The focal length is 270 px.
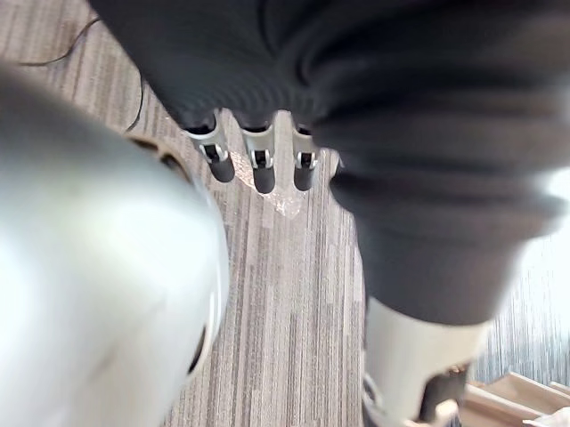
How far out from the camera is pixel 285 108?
81 millimetres

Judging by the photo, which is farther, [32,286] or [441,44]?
[32,286]

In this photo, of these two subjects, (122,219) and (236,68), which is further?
(122,219)

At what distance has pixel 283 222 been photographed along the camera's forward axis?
2.189 ft

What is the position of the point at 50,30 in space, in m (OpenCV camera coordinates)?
(-0.429, -0.337, 0.469)

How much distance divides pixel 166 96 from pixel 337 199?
0.077 metres

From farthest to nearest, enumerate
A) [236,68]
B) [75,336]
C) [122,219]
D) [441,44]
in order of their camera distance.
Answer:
[122,219], [75,336], [236,68], [441,44]

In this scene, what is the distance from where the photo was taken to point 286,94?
0.236ft

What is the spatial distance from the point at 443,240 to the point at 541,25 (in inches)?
1.40

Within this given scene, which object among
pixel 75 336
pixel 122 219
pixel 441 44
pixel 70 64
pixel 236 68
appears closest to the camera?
pixel 441 44

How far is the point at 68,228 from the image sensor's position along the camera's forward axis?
0.339 ft

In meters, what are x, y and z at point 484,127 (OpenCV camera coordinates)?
(0.029, -0.014, 0.041)

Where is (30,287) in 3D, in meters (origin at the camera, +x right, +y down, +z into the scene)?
(-0.084, 0.021, 0.086)

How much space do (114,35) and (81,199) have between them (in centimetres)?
7.4

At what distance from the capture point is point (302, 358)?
2.169 ft

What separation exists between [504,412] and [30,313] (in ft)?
3.431

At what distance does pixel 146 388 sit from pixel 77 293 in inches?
2.85

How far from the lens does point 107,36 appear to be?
0.511m

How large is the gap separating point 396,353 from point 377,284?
1.6cm

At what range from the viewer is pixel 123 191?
13.7 cm

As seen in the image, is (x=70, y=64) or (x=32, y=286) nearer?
(x=32, y=286)

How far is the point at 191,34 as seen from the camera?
0.058 m

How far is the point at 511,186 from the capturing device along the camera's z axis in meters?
0.044
